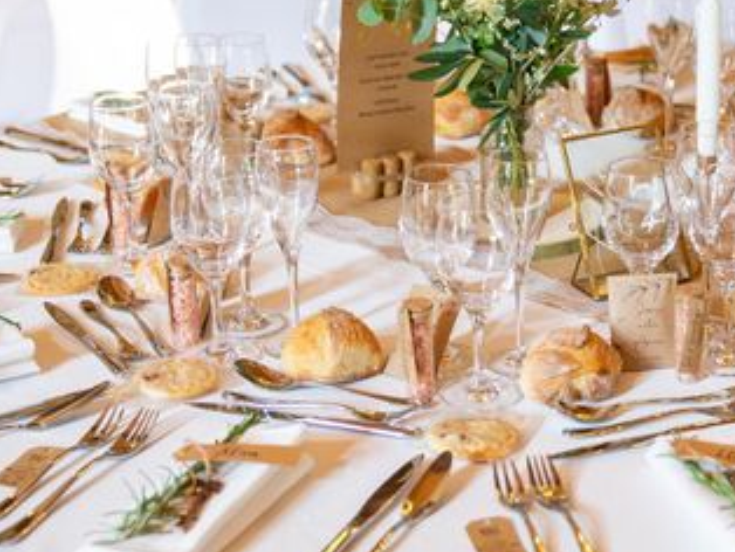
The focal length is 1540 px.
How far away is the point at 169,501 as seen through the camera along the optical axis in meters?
1.34

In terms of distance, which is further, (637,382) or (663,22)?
(663,22)

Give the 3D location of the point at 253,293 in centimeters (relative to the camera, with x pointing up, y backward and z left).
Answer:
(-2, -186, 13)

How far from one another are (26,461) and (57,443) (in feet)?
0.15

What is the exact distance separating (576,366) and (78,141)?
115cm

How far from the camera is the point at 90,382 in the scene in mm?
1639

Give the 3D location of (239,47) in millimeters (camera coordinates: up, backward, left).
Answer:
(330, -2274, 183)

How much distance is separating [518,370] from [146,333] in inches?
17.0

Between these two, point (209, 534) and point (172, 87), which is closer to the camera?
point (209, 534)

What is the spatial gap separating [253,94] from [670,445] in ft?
3.48

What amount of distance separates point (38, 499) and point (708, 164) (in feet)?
2.50

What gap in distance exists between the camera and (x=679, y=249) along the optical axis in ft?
5.97

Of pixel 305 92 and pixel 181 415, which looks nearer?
pixel 181 415

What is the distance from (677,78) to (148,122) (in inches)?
34.8

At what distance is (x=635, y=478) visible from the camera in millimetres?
1389

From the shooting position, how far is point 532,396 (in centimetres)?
153

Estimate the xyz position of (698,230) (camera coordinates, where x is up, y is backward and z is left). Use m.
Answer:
(0.05, -1.61, -0.35)

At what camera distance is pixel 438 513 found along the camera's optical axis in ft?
4.43

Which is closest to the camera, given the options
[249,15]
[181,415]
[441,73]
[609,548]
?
[609,548]

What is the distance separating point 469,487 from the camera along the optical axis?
139 cm

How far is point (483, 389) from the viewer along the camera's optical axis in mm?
1559

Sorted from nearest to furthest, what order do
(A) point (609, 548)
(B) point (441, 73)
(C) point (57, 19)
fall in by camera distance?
1. (A) point (609, 548)
2. (B) point (441, 73)
3. (C) point (57, 19)

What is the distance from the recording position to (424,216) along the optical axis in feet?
5.05
